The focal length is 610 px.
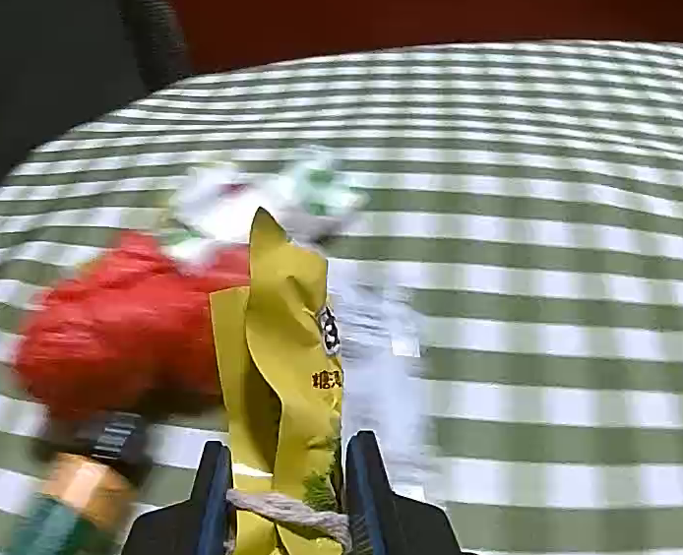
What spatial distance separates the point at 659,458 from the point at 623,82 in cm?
33.2

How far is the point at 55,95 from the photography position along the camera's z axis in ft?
3.851

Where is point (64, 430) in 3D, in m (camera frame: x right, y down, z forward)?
(-0.093, 0.051, 0.183)

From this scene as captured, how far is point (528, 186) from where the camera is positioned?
0.865 feet

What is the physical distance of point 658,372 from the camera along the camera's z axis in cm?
18.4

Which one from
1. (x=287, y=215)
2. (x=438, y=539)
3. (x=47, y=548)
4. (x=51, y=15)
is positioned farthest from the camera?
(x=51, y=15)

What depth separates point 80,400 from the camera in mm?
164

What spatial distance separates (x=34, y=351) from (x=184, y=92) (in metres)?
0.327

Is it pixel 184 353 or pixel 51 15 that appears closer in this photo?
pixel 184 353

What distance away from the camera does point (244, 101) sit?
0.414 m

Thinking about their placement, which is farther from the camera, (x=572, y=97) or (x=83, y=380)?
(x=572, y=97)

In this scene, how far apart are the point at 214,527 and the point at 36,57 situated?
51.55 inches

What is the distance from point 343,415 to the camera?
0.150 metres

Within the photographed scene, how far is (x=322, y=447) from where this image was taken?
11.3 cm

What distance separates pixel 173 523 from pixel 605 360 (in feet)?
0.509

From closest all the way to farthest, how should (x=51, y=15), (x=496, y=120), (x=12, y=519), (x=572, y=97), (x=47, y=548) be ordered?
(x=47, y=548) → (x=12, y=519) → (x=496, y=120) → (x=572, y=97) → (x=51, y=15)

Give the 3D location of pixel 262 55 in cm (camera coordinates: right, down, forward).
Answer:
(-16.7, -49.2, 126.6)

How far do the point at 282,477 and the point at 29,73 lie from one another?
1311 mm

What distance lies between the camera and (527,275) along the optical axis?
22.4 cm

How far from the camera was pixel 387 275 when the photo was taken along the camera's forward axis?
0.231 meters

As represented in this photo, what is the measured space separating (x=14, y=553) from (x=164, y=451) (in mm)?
59

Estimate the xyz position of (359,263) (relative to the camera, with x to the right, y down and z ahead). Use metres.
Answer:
(0.007, -0.006, 0.237)

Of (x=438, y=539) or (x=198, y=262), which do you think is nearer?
(x=438, y=539)
